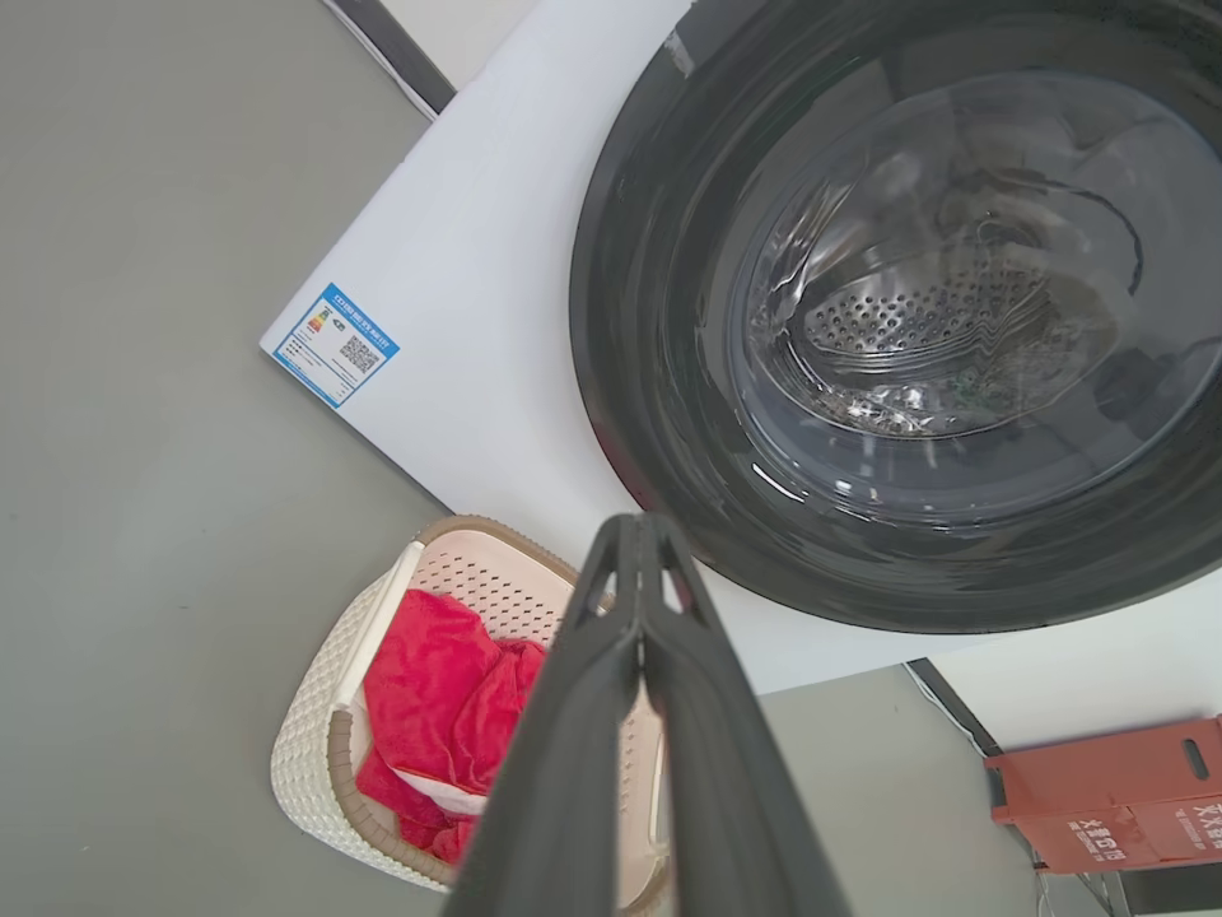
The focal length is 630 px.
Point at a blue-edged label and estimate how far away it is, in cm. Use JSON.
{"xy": [335, 348], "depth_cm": 51.4}
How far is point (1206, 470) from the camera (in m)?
0.386
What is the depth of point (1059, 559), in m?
0.448
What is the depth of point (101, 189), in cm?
50.9
